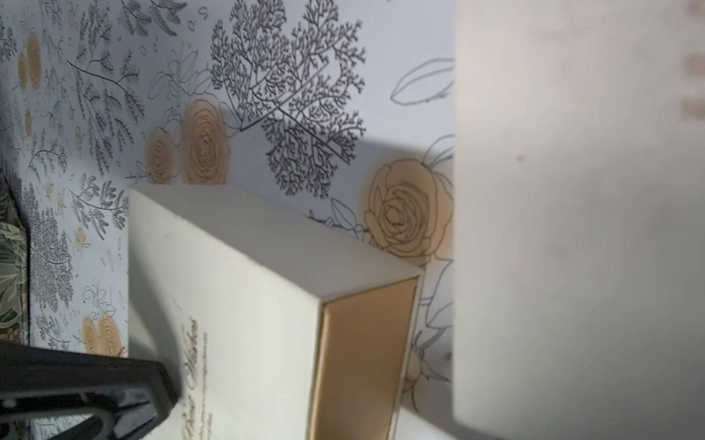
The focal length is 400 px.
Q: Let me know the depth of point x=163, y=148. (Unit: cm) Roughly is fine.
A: ~20 cm
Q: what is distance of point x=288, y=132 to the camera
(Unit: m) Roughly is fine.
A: ~0.13 m
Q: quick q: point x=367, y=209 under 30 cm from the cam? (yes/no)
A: yes
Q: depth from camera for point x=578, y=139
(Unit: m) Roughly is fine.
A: ~0.04 m
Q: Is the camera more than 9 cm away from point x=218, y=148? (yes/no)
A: yes
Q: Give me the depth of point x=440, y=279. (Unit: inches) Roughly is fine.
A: ~4 in
